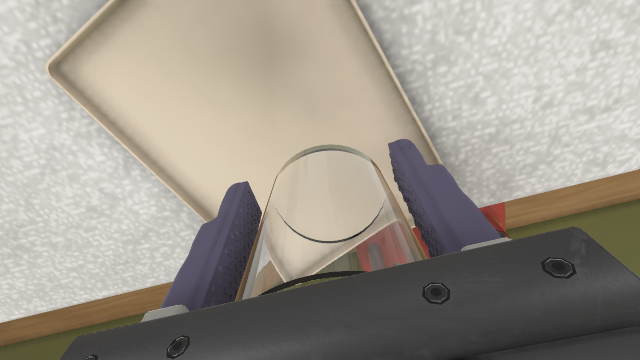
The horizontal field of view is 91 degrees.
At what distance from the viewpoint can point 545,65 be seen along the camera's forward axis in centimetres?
26.5

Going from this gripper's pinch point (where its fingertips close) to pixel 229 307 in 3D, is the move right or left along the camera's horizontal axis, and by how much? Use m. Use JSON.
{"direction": "left", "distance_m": 0.020}

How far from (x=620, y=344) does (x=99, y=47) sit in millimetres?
317

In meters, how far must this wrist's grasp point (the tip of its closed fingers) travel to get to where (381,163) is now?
0.16

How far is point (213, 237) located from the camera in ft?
0.38

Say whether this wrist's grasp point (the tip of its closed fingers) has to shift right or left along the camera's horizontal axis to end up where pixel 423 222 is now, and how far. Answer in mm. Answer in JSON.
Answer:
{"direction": "right", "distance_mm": 32}

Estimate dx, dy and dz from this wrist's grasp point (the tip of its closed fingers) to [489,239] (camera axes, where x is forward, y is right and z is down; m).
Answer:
(-0.073, 0.042, 0.015)

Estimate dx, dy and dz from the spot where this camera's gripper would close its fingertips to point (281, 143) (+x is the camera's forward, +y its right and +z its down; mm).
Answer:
(134, -36, -33)

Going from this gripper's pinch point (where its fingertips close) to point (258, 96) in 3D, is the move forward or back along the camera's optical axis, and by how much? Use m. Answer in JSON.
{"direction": "forward", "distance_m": 0.113}

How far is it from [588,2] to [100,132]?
41.5cm

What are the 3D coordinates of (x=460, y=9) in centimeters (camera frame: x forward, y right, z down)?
(24.3, 10.8, -13.1)

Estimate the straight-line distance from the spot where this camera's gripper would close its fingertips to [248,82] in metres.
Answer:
0.15

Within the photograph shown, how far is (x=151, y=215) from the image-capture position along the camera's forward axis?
0.33 meters

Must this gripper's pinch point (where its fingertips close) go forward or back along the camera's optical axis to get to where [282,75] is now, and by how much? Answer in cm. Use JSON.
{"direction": "forward", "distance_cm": 10.5}

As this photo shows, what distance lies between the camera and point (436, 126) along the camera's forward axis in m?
0.29

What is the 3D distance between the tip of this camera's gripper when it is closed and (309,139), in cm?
13.8

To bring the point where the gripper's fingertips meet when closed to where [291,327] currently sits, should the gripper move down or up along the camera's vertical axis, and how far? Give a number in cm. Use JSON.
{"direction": "down", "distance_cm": 2.8}

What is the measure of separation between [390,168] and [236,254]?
0.21 meters

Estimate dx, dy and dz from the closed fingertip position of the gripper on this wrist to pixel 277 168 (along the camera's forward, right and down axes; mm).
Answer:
(147, -41, -11)

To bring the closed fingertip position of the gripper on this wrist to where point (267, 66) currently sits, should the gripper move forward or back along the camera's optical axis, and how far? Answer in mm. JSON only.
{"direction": "forward", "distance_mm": 102}
